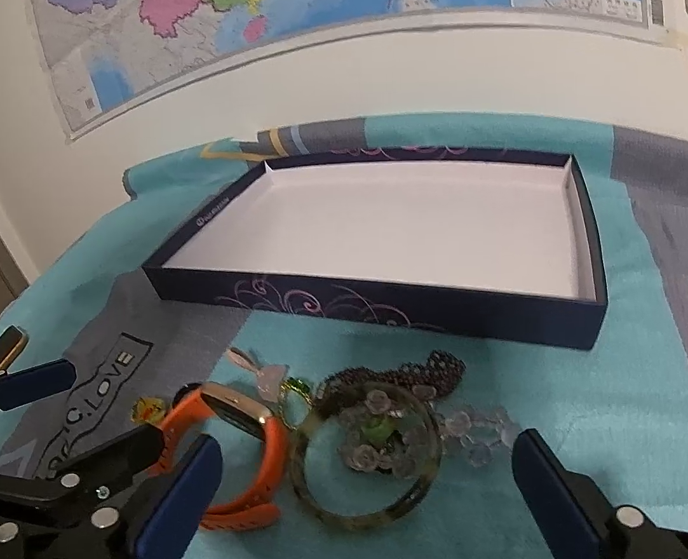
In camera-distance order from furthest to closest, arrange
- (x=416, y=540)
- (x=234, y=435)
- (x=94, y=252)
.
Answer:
(x=94, y=252)
(x=234, y=435)
(x=416, y=540)

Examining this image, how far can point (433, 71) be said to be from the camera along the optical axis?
351mm

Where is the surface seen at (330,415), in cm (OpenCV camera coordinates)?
(-0.6, 6.1, 16.6)

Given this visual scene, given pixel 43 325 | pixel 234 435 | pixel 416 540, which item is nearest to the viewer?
pixel 416 540

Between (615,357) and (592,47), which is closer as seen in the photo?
(615,357)

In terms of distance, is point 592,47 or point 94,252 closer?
point 592,47

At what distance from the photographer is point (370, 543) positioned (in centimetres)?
11.6

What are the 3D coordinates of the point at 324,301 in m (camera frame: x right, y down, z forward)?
(-0.011, 0.012, 0.211)

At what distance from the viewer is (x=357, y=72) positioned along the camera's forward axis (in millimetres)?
381

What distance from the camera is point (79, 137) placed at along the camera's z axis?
61.0 centimetres

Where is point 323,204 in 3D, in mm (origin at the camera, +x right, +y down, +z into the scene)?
(-18, -65, 337)

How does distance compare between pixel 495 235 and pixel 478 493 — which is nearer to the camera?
pixel 478 493

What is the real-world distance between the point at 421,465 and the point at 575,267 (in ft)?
0.513

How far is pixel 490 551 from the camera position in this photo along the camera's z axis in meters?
0.103

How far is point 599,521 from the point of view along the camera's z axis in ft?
0.183

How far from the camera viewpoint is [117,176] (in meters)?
0.634

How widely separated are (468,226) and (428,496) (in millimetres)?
189

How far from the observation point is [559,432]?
132 millimetres

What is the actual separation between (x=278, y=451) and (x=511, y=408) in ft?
0.324

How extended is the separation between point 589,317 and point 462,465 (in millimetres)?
87

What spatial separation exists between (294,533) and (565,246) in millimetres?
227

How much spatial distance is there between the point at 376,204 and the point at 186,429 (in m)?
0.221

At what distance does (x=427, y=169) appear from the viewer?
328 mm
